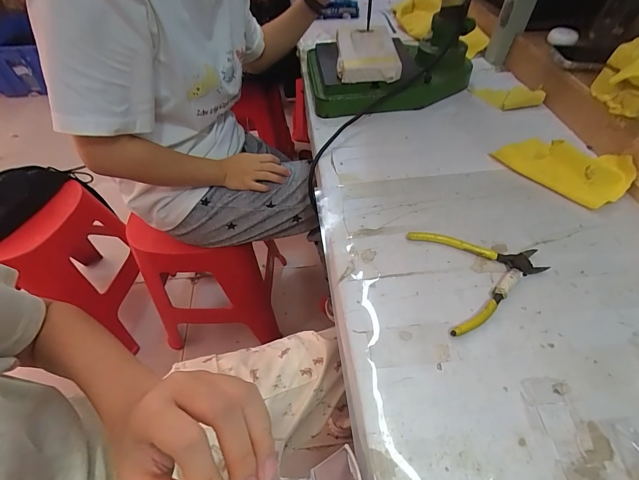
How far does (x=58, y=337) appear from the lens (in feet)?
0.980

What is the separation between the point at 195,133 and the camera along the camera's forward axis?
0.584 metres

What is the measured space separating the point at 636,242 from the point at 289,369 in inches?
19.21

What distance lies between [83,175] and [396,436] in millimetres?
1027

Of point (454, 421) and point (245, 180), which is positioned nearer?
point (454, 421)

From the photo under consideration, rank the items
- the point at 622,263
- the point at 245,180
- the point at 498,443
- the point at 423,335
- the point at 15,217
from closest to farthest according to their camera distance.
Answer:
the point at 498,443, the point at 423,335, the point at 622,263, the point at 245,180, the point at 15,217

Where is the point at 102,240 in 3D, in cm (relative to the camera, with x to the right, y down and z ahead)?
(-84.5, 0.1, 125.3)

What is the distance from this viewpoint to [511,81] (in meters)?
0.689

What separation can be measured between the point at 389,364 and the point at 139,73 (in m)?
0.478

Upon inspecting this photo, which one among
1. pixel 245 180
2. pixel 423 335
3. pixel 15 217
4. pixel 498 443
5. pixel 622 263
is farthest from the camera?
pixel 15 217

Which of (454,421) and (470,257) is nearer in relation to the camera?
(454,421)

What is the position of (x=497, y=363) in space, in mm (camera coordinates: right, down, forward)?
(171, 119, 311)

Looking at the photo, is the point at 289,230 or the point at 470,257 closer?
the point at 470,257

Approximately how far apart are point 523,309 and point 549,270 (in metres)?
0.068

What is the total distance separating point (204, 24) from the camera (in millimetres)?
492

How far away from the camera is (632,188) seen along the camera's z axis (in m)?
0.444

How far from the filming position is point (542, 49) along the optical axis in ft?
2.077

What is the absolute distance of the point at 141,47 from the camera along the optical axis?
1.350 ft

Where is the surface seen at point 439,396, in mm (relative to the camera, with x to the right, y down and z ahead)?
(110, 143, 295)

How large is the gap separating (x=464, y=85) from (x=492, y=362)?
1.863 feet

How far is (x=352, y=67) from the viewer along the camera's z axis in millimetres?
548

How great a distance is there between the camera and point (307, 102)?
1.929ft

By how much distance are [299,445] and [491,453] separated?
32.4 cm
